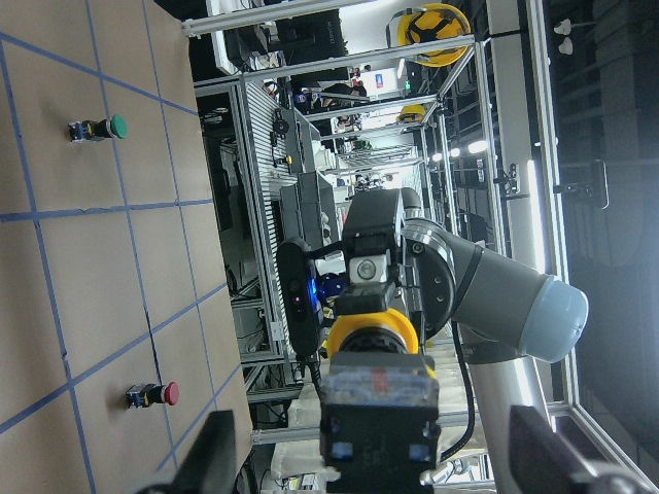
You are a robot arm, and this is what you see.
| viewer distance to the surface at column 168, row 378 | 0.96m |
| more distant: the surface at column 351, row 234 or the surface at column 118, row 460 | the surface at column 118, row 460 |
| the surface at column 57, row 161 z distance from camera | 0.71m |
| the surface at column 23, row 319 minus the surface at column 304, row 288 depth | 0.25m |
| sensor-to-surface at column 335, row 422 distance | 0.20m |
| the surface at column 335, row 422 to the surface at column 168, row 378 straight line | 0.85m |
